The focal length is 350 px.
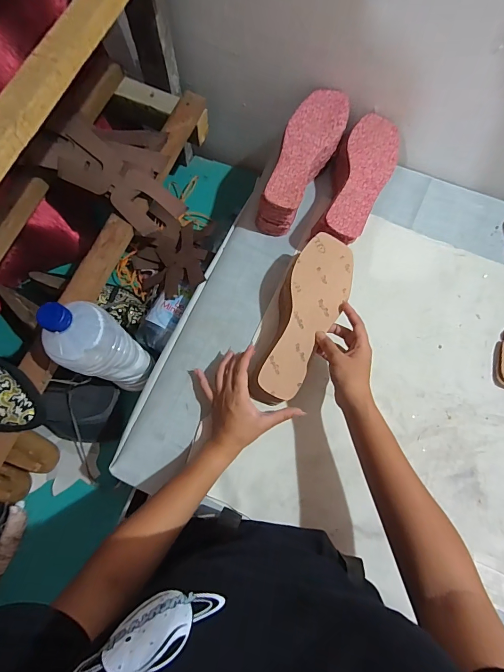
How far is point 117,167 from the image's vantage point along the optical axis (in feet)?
1.76

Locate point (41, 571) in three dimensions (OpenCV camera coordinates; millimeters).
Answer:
(-340, 380, 567)

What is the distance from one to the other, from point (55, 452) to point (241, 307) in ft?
1.37

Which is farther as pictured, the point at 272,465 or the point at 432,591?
the point at 272,465

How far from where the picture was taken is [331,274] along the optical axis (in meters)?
0.51

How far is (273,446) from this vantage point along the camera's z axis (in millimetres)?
501

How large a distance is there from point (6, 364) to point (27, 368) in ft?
0.08

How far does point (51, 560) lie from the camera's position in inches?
22.57

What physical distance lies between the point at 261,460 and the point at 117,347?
25.3 cm

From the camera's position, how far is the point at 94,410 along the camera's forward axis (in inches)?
24.42

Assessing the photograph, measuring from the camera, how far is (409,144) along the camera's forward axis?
628mm

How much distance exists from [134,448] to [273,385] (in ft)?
0.72

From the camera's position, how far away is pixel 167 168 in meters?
0.58

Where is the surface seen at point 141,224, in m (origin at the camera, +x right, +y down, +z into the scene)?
(-0.177, -0.179, 0.562)

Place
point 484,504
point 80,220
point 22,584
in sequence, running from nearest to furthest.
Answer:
point 484,504
point 22,584
point 80,220

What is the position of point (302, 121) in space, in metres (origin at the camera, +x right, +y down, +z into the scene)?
(0.082, -0.349, 0.573)

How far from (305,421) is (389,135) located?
0.48 m

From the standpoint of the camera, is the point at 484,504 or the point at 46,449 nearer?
the point at 484,504

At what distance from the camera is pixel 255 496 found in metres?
0.48

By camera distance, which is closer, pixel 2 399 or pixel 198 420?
pixel 2 399

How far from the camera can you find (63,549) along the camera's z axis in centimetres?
57.9

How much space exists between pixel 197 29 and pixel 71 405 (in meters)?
0.67

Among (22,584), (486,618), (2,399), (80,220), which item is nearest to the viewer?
(486,618)
